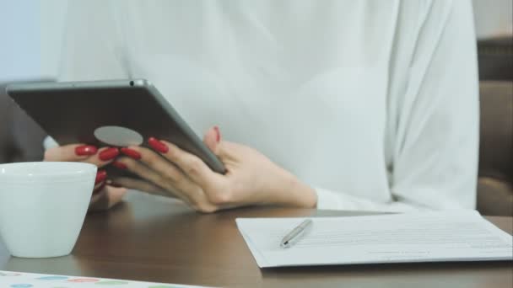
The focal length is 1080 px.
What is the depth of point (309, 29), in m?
1.45
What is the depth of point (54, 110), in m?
1.10
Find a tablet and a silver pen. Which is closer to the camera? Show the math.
Tablet: pixel (108, 114), depth ~ 108.1 cm
Silver pen: pixel (296, 233), depth ~ 97.2 cm
Depths: 97.2 < 108.1
Answer: silver pen
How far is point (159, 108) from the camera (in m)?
1.03
